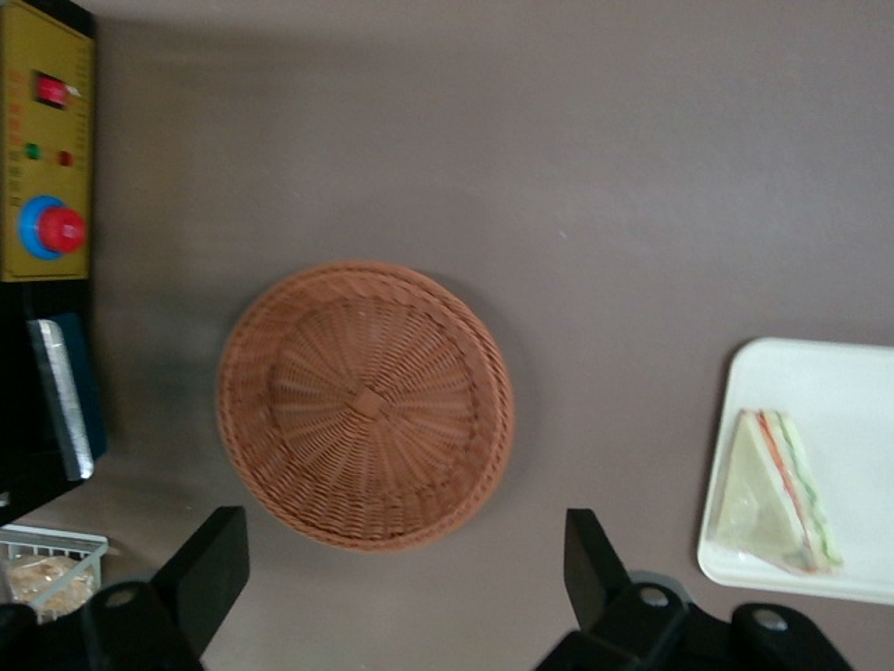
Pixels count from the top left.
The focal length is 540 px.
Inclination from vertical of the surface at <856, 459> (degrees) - 89°
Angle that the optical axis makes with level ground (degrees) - 78°
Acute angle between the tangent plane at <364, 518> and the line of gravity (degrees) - 42°
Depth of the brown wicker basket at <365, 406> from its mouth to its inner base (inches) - 2 inches
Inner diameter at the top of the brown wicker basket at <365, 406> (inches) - 11 inches
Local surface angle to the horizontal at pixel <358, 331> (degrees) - 1°
